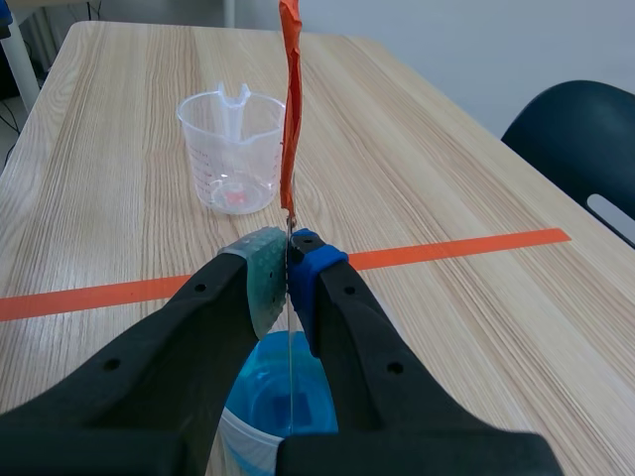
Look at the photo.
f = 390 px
- Which is closer to the camera if you compare the point at x=545, y=146 and the point at x=140, y=424?
Options: the point at x=545, y=146 | the point at x=140, y=424
- the point at x=140, y=424
- Is the point at x=578, y=98 nearer to the camera than the point at x=262, y=199, or the other way round?
Options: the point at x=578, y=98 | the point at x=262, y=199
- the point at x=262, y=199
- Kindly provide the distance between the point at x=366, y=344 and the point at x=262, y=199.
Options: 11.8 in | 5.4 in
- 11.8 in
- What's the front-to-back distance from the point at x=366, y=344 to the point at x=418, y=173, relative to the camera?
Options: 25.7 in | 5.6 in | 15.5 in | 9.3 in
- 15.5 in
- depth of the point at x=20, y=240
Options: 19.4 in | 31.0 in | 12.1 in
- 12.1 in
- how far is the point at x=418, y=173 from the point at x=578, y=98 in real life
Options: 6.7 in | 12.8 in
- 12.8 in
